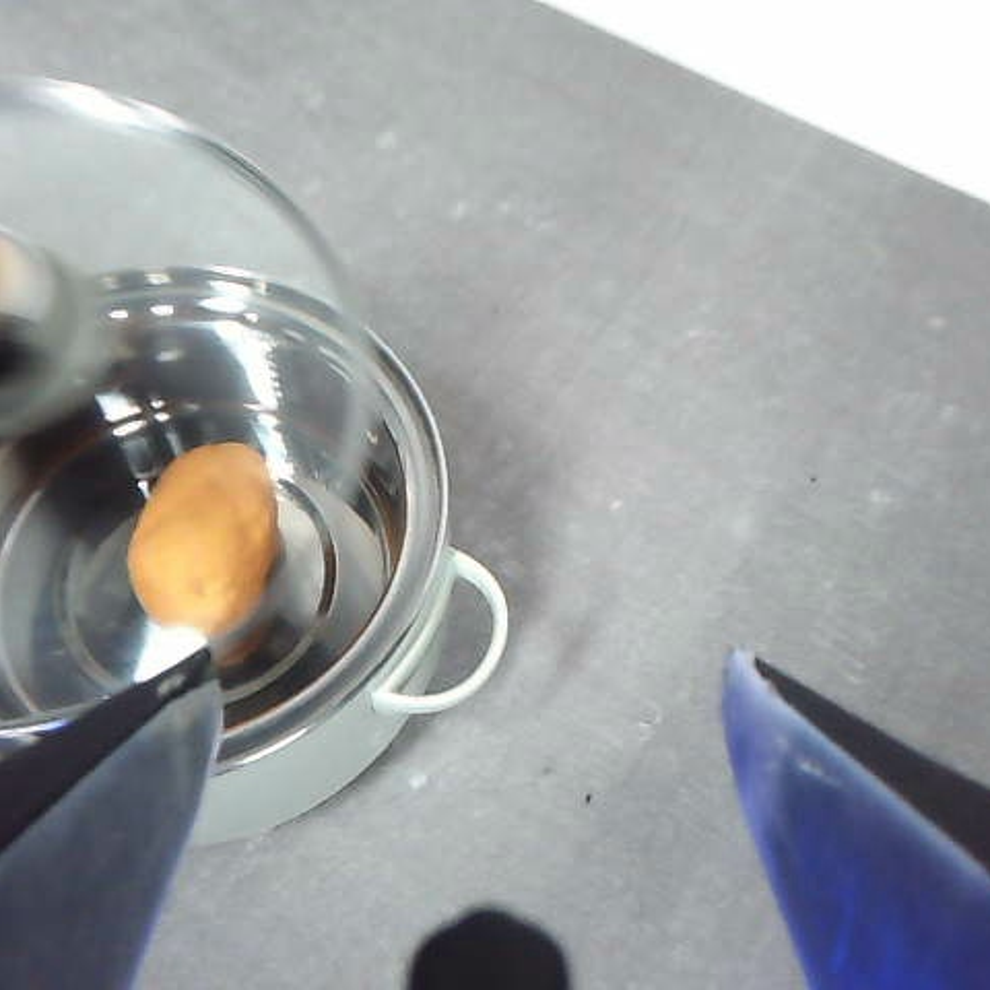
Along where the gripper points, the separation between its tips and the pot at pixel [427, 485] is 25.1cm.
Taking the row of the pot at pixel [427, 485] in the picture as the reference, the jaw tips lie below it.
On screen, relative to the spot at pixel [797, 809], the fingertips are higher.
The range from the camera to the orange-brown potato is 40.4cm.
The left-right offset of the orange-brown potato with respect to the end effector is 11.5cm to the left.
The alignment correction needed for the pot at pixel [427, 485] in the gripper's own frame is 1.9cm to the left and 6.7cm down.
